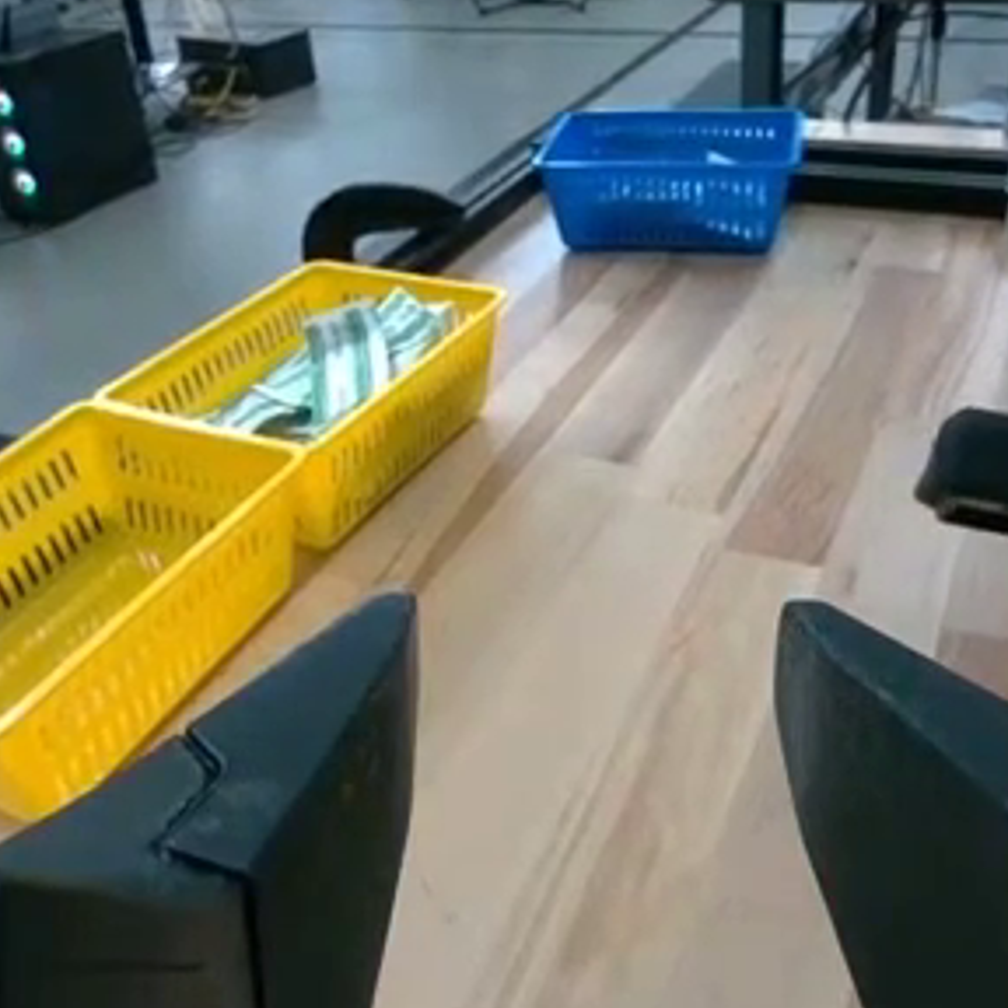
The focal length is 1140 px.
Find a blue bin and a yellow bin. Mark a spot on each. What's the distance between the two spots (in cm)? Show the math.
Blue bin: at (666, 180), depth: about 66.1 cm
Yellow bin: at (5, 638), depth: about 41.7 cm
Gap across the image: about 36.2 cm
Depth gap = 66.1 - 41.7 = 24.4 cm
Straight-line distance = sqrt(gap across the image^2 + depth gap^2) = sqrt(36.2^2 + 24.4^2) = 43.7 cm
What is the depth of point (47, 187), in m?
3.46
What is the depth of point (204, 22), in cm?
487.9
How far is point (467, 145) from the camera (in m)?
3.78
